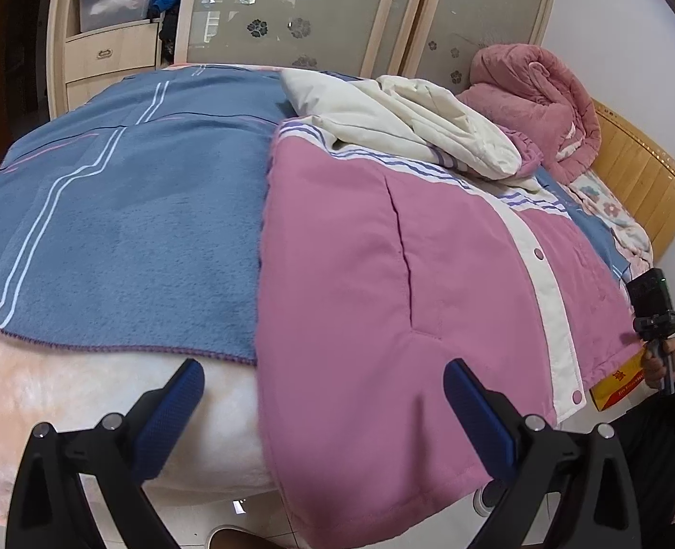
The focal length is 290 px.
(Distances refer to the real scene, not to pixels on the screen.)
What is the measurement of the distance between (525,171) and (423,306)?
15.71 inches

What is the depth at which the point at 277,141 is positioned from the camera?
0.21 m

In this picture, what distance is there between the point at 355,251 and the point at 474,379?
9.1 cm

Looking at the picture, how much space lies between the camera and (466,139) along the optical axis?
31.9 cm

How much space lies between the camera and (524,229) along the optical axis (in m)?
0.29

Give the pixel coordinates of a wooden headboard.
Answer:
[642,188]

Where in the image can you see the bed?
[59,403]

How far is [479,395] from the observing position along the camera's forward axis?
0.276 feet

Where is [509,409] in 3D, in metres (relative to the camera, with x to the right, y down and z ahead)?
(0.054, 0.041, 0.073)

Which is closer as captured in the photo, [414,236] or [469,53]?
[414,236]

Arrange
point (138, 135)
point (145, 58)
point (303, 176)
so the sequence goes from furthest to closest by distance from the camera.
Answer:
point (145, 58), point (138, 135), point (303, 176)

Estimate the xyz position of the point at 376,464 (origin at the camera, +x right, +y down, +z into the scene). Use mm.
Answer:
(18, 83, 108)

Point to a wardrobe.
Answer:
(322,16)

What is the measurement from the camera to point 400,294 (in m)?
0.16

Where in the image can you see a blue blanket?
[131, 221]

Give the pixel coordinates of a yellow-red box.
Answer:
(618, 380)

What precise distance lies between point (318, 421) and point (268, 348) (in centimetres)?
3.8

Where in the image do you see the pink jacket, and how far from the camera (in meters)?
(394, 307), 0.150 meters

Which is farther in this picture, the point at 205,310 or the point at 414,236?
the point at 414,236

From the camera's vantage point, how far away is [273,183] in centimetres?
16.9

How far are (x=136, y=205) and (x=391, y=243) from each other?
0.17m

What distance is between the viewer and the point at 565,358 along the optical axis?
0.21 m

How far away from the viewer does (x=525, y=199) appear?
361 mm
